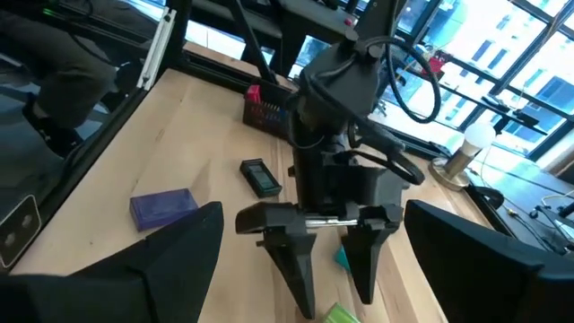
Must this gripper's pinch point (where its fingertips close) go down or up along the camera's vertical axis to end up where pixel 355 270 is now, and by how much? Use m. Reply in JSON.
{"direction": "down", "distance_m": 0.099}

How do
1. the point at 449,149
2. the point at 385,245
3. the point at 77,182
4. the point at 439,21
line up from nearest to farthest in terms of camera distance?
the point at 77,182 → the point at 385,245 → the point at 449,149 → the point at 439,21

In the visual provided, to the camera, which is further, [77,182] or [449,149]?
[449,149]

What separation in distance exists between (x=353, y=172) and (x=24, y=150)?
156.1cm

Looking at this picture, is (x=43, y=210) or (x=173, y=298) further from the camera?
(x=43, y=210)

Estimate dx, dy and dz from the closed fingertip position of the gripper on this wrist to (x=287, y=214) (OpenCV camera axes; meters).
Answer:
(-0.015, 0.026, 0.131)

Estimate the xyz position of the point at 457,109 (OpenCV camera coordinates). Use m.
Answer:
(2.113, -0.655, 3.710)

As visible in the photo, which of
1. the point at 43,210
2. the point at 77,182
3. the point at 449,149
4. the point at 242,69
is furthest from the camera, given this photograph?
the point at 449,149

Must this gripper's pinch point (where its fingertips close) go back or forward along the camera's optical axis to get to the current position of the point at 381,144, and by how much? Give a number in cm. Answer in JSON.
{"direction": "forward", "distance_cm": 12.6}

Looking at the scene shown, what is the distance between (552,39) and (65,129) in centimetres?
467.5

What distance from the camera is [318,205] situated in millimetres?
276

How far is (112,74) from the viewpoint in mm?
895

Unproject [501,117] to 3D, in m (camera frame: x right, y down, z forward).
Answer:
(2.232, -0.459, 3.082)

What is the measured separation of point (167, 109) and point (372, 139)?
361 millimetres

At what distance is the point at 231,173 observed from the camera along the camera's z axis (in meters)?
0.41

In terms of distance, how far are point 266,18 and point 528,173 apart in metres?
4.65

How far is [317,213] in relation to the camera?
0.917 feet

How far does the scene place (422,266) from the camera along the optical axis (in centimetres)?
9.6

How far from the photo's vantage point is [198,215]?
0.292 feet

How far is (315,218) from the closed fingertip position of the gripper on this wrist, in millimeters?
169

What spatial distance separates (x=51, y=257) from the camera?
0.797 feet

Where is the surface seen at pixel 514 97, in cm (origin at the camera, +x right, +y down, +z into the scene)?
(287.7, -82.7, 374.4)

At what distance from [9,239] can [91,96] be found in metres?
0.90

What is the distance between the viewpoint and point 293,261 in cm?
25.5

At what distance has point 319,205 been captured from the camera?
0.904 feet

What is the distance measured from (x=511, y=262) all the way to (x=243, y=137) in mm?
457

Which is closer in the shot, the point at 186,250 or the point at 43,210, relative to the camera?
the point at 186,250
